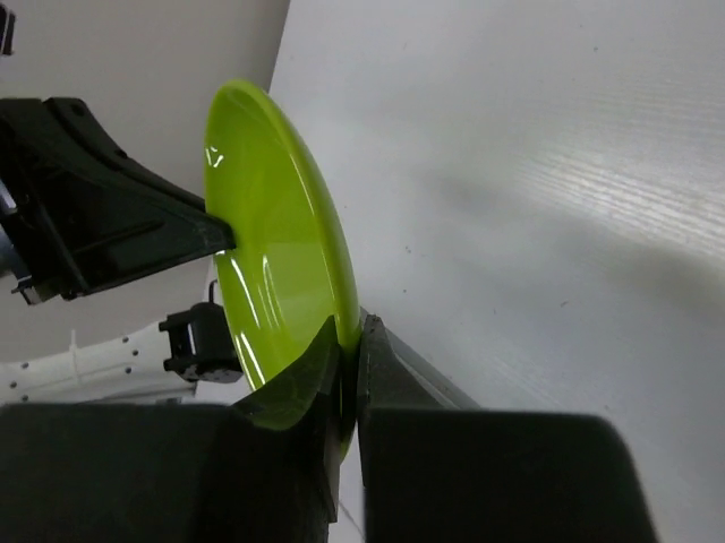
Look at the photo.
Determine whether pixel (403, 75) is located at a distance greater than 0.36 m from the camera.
Yes
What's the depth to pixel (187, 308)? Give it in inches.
Close to 31.9 in.
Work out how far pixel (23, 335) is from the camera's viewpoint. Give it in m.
Roughly 0.670 m from the viewpoint.
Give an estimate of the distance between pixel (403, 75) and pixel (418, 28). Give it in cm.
Around 4.6 cm, point to point.
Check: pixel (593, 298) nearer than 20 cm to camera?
No
